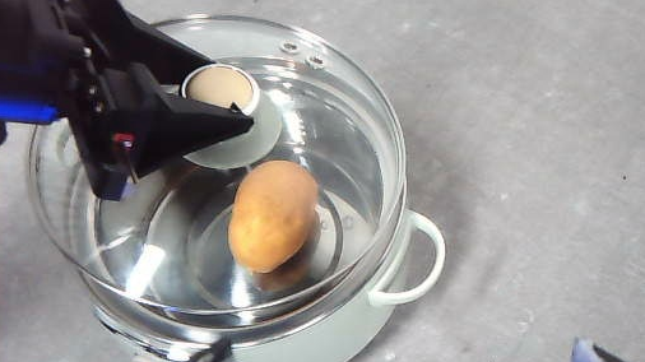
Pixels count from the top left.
Prompt: Give the true size of the potato located at <274, 204> along its longest axis. In metres, please. A rough figure will do. Number only.
Response: 0.09

Prompt: Jaw opening for the potato located at <274, 204>? In metres, please. A rough figure will do. Number only.
Response: 0.06

